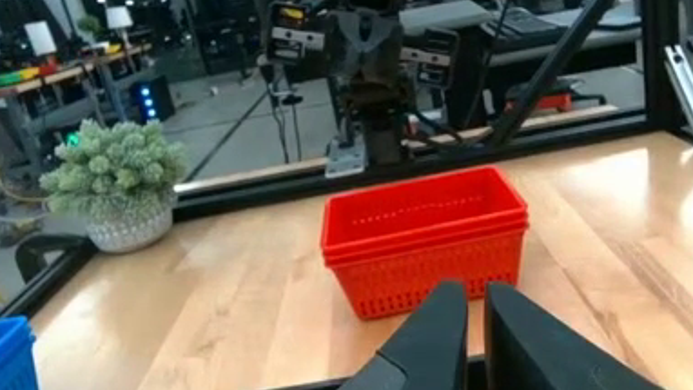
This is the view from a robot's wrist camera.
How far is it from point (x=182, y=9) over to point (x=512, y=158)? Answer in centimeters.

around 430.1 cm

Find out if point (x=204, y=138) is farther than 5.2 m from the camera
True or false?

false

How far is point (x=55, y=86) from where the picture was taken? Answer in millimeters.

around 4215 mm

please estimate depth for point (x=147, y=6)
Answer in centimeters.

around 456.6 cm

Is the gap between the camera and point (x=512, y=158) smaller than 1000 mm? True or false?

true

